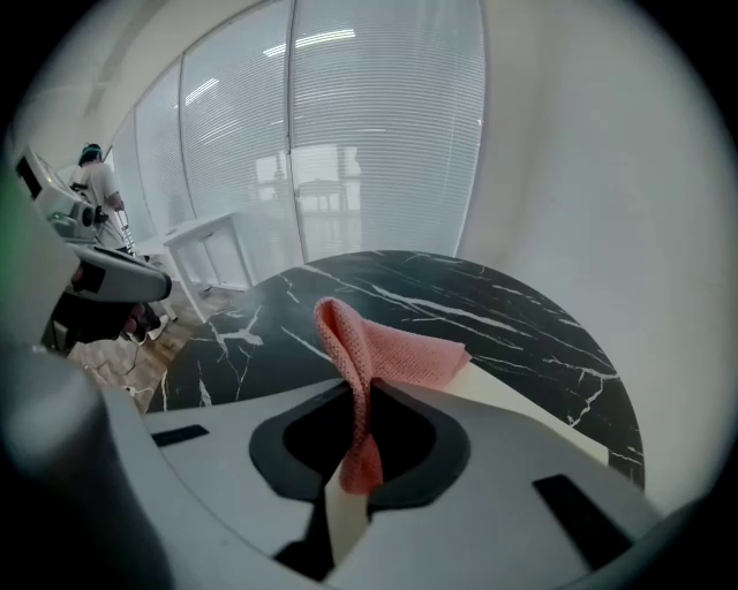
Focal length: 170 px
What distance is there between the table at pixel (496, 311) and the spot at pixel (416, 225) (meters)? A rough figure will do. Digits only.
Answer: 0.85
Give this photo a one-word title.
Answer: Gripper
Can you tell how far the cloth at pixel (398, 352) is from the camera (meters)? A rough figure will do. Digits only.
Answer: 0.11
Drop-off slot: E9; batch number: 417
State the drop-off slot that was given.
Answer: The drop-off slot is E9.
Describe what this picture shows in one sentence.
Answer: A gray gripper holds a folded pink cloth over a black marble-patterned table, with a glass partition, a white table and a person in the background.
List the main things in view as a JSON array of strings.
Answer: ["pink cloth", "robot gripper", "black marble-patterned table", "white table", "person", "glass partition with blinds", "white wall"]
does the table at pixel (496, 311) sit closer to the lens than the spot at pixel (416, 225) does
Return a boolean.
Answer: true
